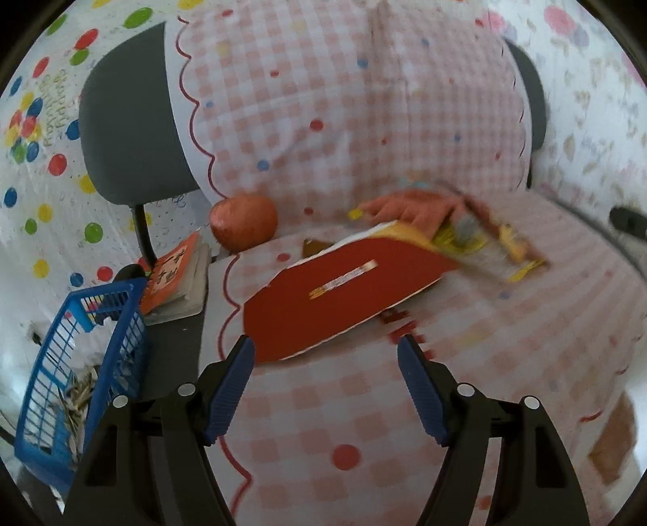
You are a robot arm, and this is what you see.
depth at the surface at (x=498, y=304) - 6 in
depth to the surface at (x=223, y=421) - 3 in
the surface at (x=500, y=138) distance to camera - 12 in
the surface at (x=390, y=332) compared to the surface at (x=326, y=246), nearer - the surface at (x=390, y=332)
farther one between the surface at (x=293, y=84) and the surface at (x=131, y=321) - the surface at (x=293, y=84)
